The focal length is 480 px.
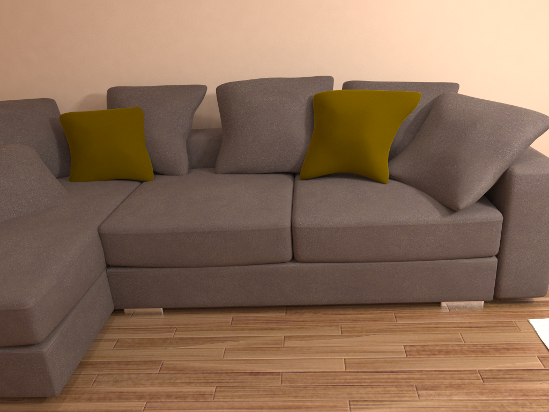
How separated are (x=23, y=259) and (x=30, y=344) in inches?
15.2

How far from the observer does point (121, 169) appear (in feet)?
9.97

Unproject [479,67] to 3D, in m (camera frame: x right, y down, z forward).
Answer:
(1.46, -0.99, 3.39)

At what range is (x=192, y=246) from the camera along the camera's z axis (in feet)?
7.95

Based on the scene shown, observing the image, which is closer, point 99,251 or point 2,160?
point 99,251

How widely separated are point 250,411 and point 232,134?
67.0 inches

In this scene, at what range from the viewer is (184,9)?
336 cm

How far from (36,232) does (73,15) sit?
1.86 metres

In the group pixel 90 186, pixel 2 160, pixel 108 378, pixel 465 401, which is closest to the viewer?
pixel 465 401

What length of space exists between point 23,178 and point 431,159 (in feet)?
7.23

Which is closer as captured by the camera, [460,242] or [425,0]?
[460,242]

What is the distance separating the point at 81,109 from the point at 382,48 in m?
2.31

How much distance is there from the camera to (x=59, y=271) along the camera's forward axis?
2.08 m

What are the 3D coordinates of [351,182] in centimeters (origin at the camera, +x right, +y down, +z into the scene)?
(44, -14, 273)

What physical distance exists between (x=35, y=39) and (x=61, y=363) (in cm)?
254

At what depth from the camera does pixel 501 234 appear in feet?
7.70

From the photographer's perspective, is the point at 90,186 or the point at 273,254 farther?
the point at 90,186

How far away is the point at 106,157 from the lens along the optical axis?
9.88 feet

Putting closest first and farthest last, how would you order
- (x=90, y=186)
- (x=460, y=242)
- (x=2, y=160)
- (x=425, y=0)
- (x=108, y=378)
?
(x=108, y=378)
(x=460, y=242)
(x=2, y=160)
(x=90, y=186)
(x=425, y=0)

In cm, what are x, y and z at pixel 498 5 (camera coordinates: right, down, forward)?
(153, -136, 323)

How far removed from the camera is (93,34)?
346 centimetres

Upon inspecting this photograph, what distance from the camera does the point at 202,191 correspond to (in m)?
2.71

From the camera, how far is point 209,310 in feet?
8.66
